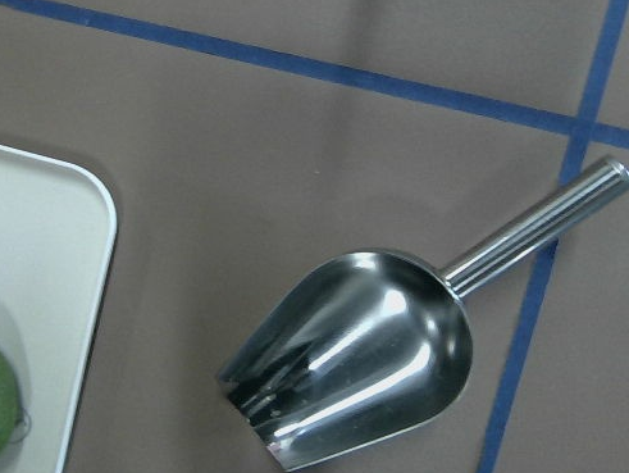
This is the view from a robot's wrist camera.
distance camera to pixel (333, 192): 33.9 centimeters
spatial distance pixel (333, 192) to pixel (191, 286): 10.1 centimeters
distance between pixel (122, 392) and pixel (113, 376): 1.2 centimeters
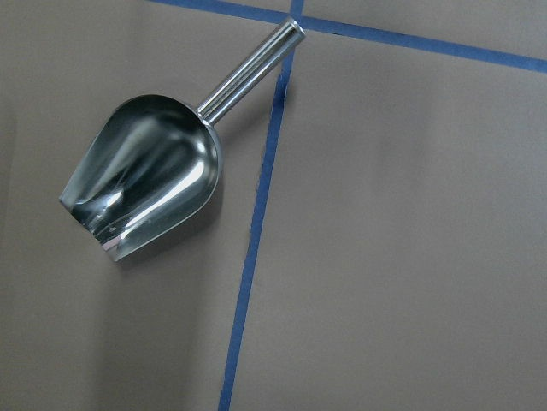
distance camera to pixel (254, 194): 33.8 centimeters
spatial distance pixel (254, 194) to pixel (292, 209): 3.5 centimeters
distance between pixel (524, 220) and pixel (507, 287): 5.9 centimeters
